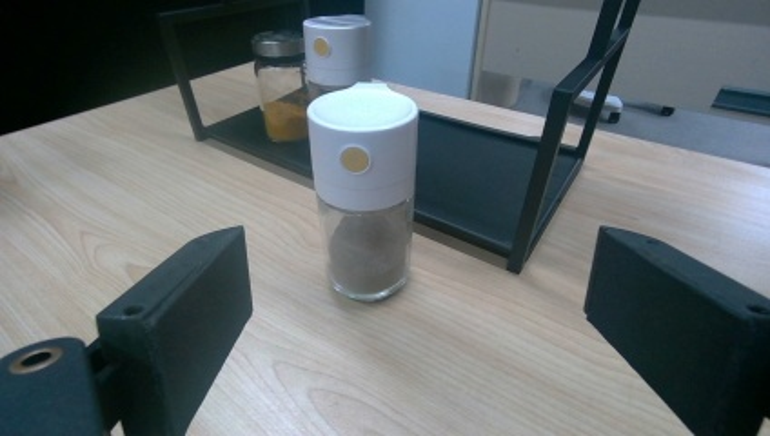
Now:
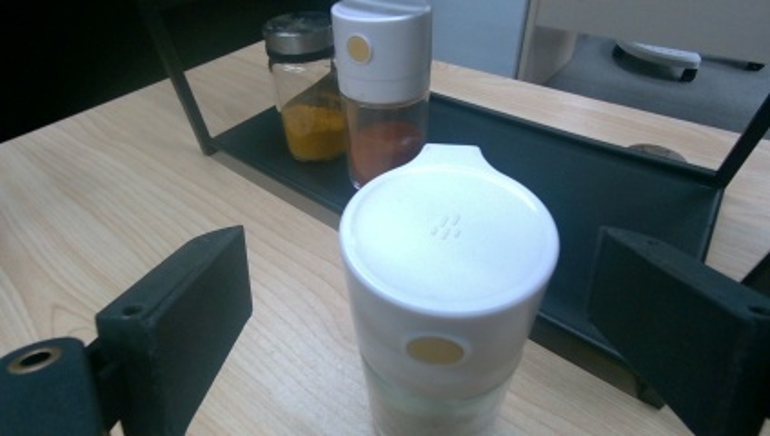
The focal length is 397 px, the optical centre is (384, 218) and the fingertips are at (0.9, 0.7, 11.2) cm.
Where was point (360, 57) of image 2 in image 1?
[322, 52]
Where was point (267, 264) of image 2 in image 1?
[250, 206]
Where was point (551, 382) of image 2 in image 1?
[451, 263]
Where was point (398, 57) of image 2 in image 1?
[348, 53]
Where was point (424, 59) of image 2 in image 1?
[366, 55]
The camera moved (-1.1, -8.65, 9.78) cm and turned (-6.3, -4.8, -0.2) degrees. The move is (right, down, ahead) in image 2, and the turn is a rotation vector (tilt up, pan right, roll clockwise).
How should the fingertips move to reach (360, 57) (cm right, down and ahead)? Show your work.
In image 1: (322, 52)
Lens distortion: small
Without the rotation = (322, 52) rotated by (6.3, 4.8, 0.2) degrees = (354, 0)
Disparity in y = 0 - 57 = -57 px
Pixels from centre = 0 - 218 = -218 px
Depth = (focal length · move down - pixels from centre · move ahead) / disparity = (397 · (-8.65) - (-218) · 9.78) / (-57) = (-3434.05 - (-2132.04)) / (-57) = -1302.01 / (-57) = 22.8 cm
Right of the camera = (x - centre x) · depth / focal length = (360 - 384) · 22.8 / 397 = -1.4 cm
Down from the camera = (y - centre y) · depth / focal length = (57 - 218) · 22.8 / 397 = -9.2 cm
Offset = (right, down, depth) - fingertips = (-1.4, -9.2, 22.8) - (0.9, 0.7, 11.2) = (-2.3, -9.9, 11.6) cm
If I closed now, would that point be between the fingertips? no
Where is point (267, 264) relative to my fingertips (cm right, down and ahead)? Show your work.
In image 1: (250, 206)
Lens distortion: small
Without the rotation = (250, 206) rotated by (6.3, 4.8, 0.2) degrees = (285, 162)
Disparity in y = 162 - 264 = -102 px
Pixels from centre = 162 - 218 = -56 px
Depth = (focal length · move down - pixels from centre · move ahead) / disparity = (397 · (-8.65) - (-56) · 9.78) / (-102) = (-3434.05 - (-547.68)) / (-102) = -2886.37 / (-102) = 28.3 cm
Right of the camera = (x - centre x) · depth / focal length = (267 - 384) · 28.3 / 397 = -8.3 cm
Down from the camera = (y - centre y) · depth / focal length = (264 - 218) · 28.3 / 397 = 3.3 cm
Offset = (right, down, depth) - fingertips = (-8.3, 3.3, 28.3) - (0.9, 0.7, 11.2) = (-9.2, 2.6, 17.1) cm
If I closed now, would that point be between the fingertips? no
